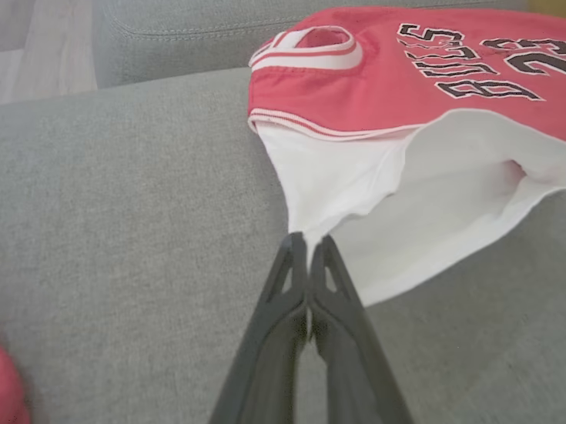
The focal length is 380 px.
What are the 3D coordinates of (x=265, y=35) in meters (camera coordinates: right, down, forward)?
(-0.018, -0.186, 0.396)

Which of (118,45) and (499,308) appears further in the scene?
(118,45)

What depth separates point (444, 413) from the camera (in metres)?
0.135

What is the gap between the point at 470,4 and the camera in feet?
1.431

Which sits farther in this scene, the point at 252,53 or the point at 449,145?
the point at 252,53

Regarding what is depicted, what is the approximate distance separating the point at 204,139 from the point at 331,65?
0.332ft

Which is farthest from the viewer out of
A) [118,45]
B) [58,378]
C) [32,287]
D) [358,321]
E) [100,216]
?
[118,45]

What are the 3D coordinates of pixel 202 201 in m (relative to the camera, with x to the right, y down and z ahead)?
(-0.041, -0.006, 0.196)

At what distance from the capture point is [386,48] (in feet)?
0.929

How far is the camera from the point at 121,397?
0.465 feet

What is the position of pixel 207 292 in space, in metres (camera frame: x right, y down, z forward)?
(-0.032, 0.035, 0.165)

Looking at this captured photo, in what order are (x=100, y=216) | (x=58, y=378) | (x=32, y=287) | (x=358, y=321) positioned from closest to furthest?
(x=358, y=321), (x=58, y=378), (x=32, y=287), (x=100, y=216)

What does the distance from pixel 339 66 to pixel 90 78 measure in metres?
0.788

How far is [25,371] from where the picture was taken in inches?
5.84

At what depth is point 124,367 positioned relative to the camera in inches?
5.82

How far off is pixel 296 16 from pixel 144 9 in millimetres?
156

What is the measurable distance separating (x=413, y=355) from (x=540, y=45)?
0.976ft

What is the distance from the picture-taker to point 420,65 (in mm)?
271

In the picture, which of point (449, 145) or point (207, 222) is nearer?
point (449, 145)

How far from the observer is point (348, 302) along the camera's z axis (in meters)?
0.079

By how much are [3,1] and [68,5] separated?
0.642 feet

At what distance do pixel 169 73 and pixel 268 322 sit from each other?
1.229 ft

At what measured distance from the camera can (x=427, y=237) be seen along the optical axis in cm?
14.6
